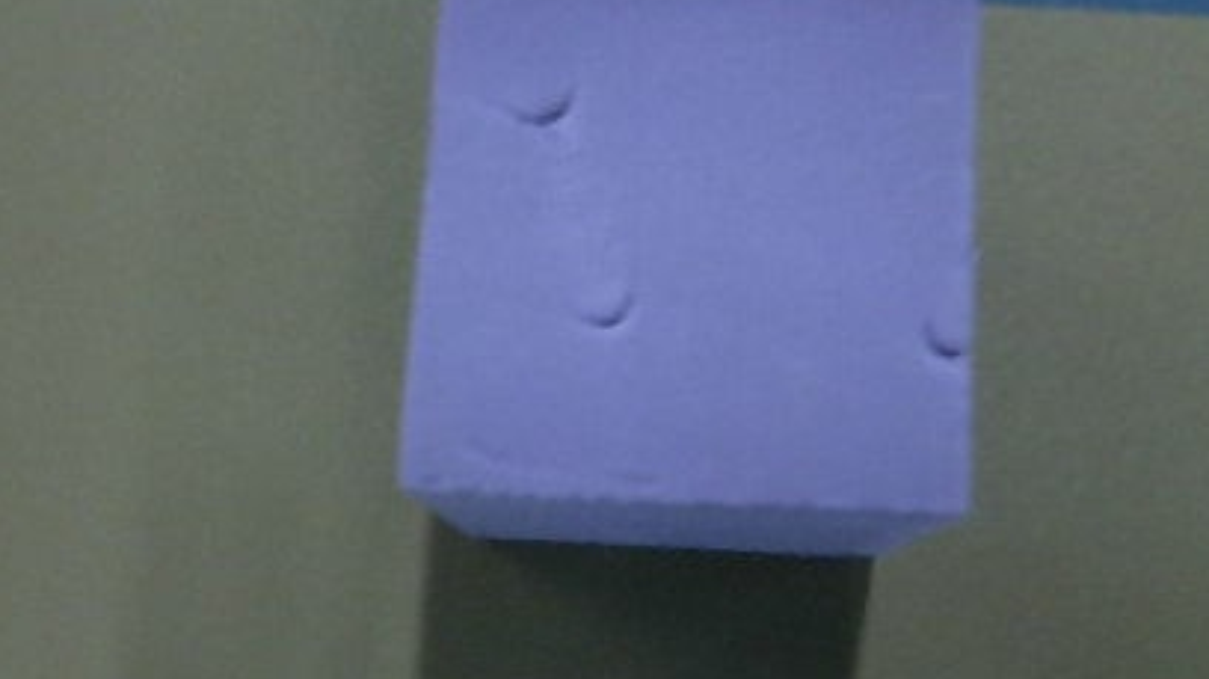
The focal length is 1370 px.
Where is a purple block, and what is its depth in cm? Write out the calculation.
Location: (694, 268)
Opposite edges: (421, 255), (972, 269)
Apparent size = √((972 - 421)² + (269 - 255)²) = 551 px
Physical size ≈ 6.0 cm
Depth = focal length · physical size / apparent size = 1370 · 6.0 / 551 = 14.9 cm
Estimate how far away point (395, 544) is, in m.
0.21
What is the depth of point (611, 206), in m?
0.15
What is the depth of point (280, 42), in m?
0.22
